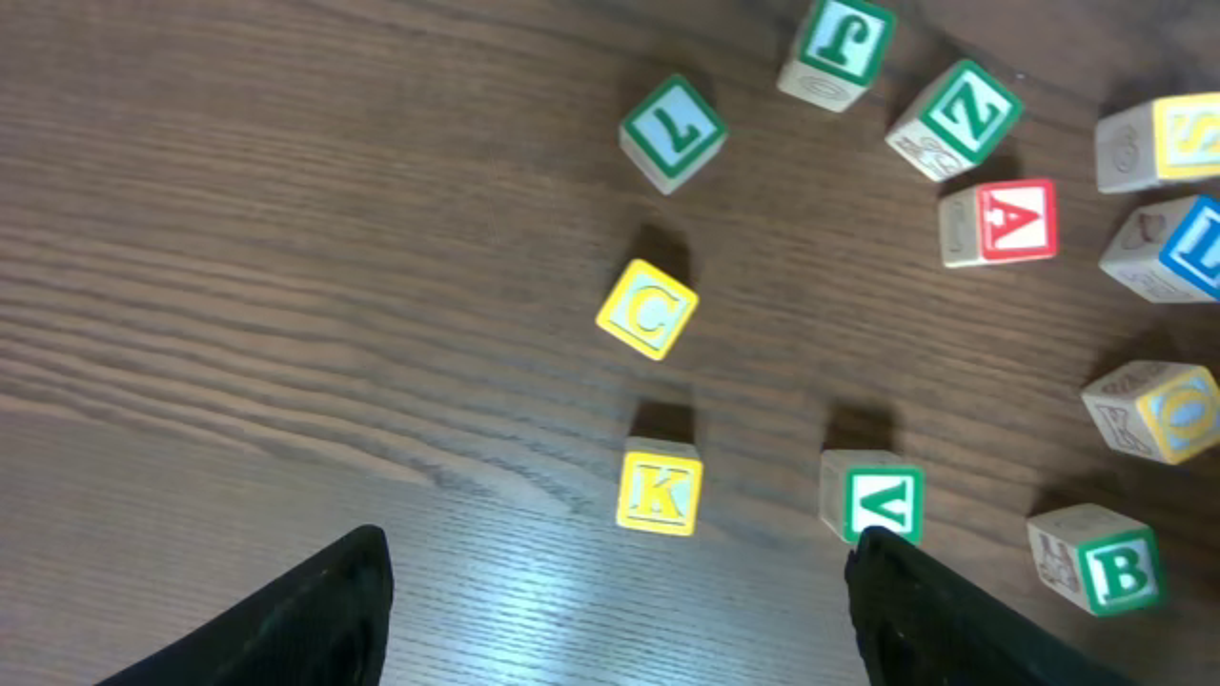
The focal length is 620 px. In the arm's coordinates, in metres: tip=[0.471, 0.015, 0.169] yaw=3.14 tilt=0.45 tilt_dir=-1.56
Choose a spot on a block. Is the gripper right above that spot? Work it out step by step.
Block: pixel (963, 113)
Going straight down, the gripper lands at: (613, 417)
Gap right in the image ≈ 0.131 m
Gap up in the image ≈ 0.120 m
Image right, in the arm's axes = (cos(yaw), sin(yaw)) = (cos(3.14), sin(3.14)) = (-1.000, 0.002)
Image up, in the arm's axes = (-sin(yaw), cos(yaw)) = (-0.002, -1.000)
Move = gap right · image right + gap up · image up = 0.131 · (-1.000, 0.002) + 0.120 · (-0.002, -1.000) = (-0.131, -0.120) m
Target = tip + move = (0.471, 0.015) + (-0.131, -0.120) = (0.340, -0.105) m
Distance to move = √((-0.131)² + (-0.120)²) = 0.178 m
Lined up (within 0.02 m)? 0.178 ≥ 0.02, so no
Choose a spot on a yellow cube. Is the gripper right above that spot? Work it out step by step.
Yellow cube: pixel (650, 305)
Going straight down, the gripper lands at: (613, 417)
Gap right in the image ≈ 0.014 m
Gap up in the image ≈ 0.047 m
Image right, in the arm's axes = (cos(yaw), sin(yaw)) = (cos(3.14), sin(3.14)) = (-1.000, 0.002)
Image up, in the arm's axes = (-sin(yaw), cos(yaw)) = (-0.002, -1.000)
Move = gap right · image right + gap up · image up = 0.014 · (-1.000, 0.002) + 0.047 · (-0.002, -1.000) = (-0.014, -0.047) m
Target = tip + move = (0.471, 0.015) + (-0.014, -0.047) = (0.457, -0.032) m
Distance to move = √((-0.014)² + (-0.047)²) = 0.049 m
Lined up (within 0.02 m)? 0.049 ≥ 0.02, so no
